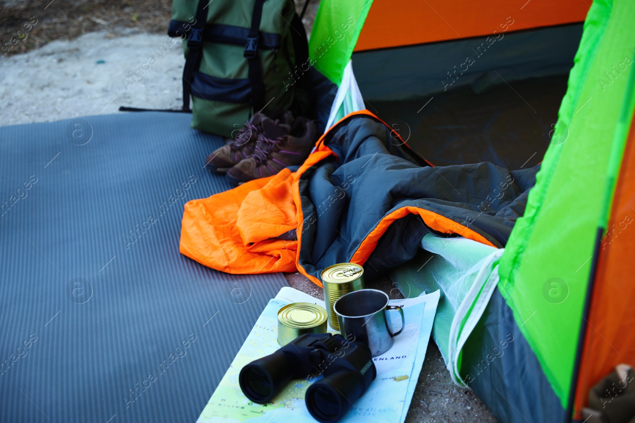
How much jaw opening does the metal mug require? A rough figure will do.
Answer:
Approx. 0.1 m.
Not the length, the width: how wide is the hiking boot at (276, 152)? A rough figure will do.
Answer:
Approx. 0.1 m.
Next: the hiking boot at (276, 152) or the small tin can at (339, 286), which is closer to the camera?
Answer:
The small tin can.
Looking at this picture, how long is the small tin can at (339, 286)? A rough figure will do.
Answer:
Approx. 0.1 m.
